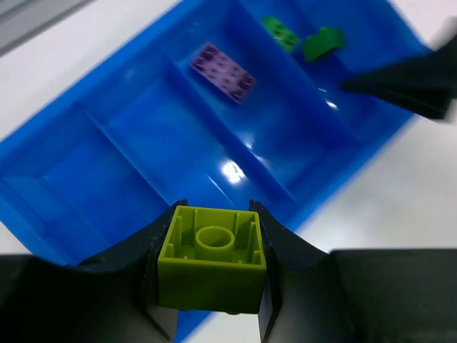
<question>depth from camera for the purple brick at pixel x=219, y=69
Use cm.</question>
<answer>about 27.7 cm</answer>
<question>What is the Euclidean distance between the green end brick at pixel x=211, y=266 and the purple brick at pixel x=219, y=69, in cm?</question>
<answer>about 23.3 cm</answer>
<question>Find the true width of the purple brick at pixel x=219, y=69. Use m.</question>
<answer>about 0.031 m</answer>
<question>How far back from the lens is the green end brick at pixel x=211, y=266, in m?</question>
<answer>about 0.084 m</answer>
